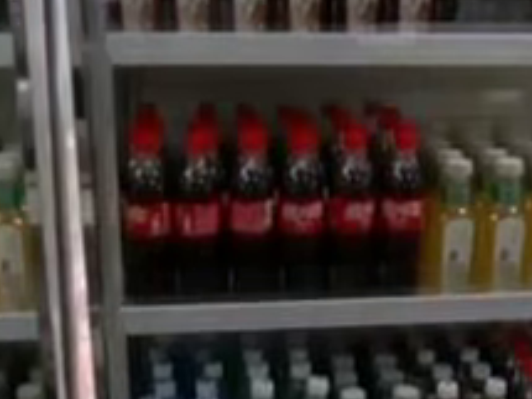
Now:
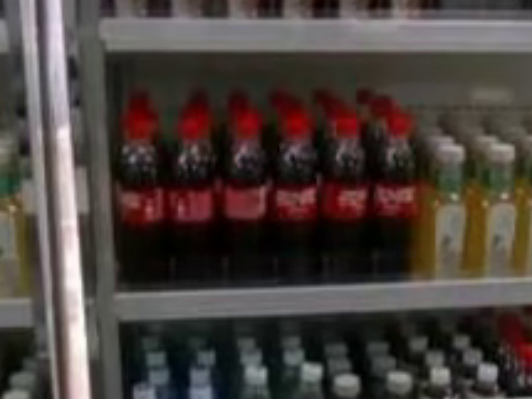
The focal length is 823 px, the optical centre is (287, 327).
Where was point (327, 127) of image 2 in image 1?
[335, 140]
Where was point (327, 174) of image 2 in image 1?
[334, 188]
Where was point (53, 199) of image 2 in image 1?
[59, 212]
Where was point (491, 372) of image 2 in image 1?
[499, 387]
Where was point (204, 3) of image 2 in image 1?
[210, 17]
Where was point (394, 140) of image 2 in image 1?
[402, 153]
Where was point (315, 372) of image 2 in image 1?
[322, 386]
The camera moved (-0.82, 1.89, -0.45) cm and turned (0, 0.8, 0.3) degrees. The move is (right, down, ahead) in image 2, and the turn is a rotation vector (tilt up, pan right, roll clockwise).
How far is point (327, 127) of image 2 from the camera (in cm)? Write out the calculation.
Same point in image 1: (335, 140)
Lens distortion: small
Corrected for the turn = (335, 140) rotated by (0, -0.8, -0.3) degrees = (322, 140)
Disparity in y = 140 - 127 = 13 px
Pixels from centre = 140 - 327 = -187 px
Depth = (focal length * move down - pixels from centre * move ahead) / disparity = (823 * 1.89 - (-187) * (-0.45)) / 13 = (1555.47 - 84.15) / 13 = 1471.32 / 13 = 113.2 cm
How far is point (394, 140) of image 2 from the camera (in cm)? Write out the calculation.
Same point in image 1: (402, 153)
Lens distortion: small
Corrected for the turn = (402, 153) rotated by (0, -0.8, -0.3) degrees = (389, 153)
Disparity in y = 153 - 140 = 13 px
Pixels from centre = 153 - 327 = -174 px
Depth = (focal length * move down - pixels from centre * move ahead) / disparity = (823 * 1.89 - (-174) * (-0.45)) / 13 = (1555.47 - 78.3) / 13 = 1477.17 / 13 = 113.6 cm
